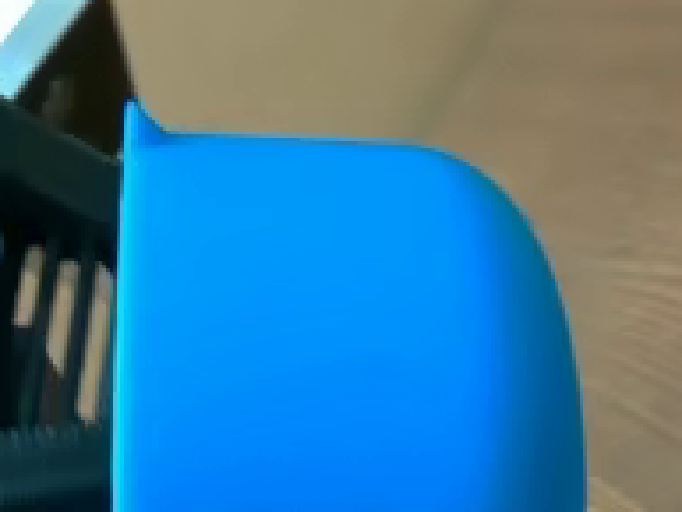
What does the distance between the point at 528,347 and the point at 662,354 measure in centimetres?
56.7

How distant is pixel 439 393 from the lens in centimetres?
10.8

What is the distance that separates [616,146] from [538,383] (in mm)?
702

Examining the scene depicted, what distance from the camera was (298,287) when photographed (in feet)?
0.361

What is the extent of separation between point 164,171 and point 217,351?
0.92 inches

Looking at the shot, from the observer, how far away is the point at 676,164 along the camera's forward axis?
28.91 inches

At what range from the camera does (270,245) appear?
0.113 metres

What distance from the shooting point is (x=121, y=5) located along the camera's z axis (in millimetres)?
885

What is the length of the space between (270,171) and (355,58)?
34.10 inches

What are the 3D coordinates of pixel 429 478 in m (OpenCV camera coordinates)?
(0.008, 0.020, 0.106)

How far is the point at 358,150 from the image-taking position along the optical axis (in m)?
0.130

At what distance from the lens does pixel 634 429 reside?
0.644 metres

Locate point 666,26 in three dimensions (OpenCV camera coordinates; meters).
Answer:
(0.208, -0.147, 0.822)

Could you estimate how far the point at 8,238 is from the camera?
6.18 inches

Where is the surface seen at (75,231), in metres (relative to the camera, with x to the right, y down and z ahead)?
(-0.037, -0.003, 0.159)

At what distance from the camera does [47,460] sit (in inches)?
5.18
